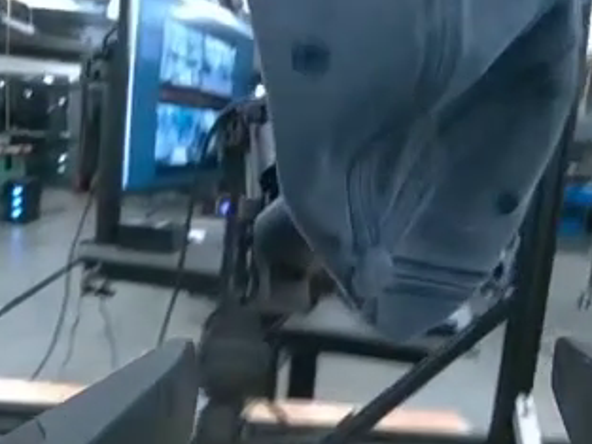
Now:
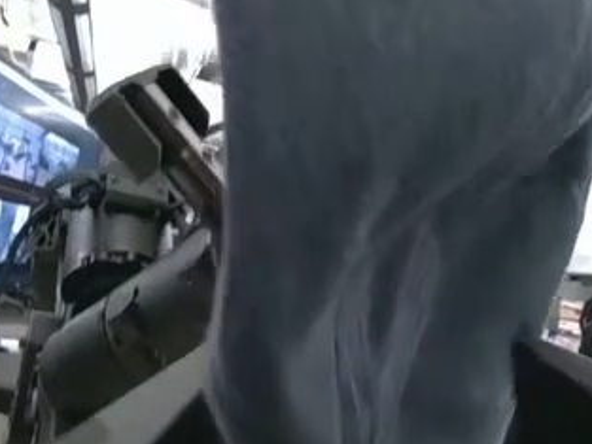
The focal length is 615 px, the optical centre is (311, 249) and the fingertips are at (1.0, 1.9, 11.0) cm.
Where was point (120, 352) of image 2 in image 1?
[299, 229]
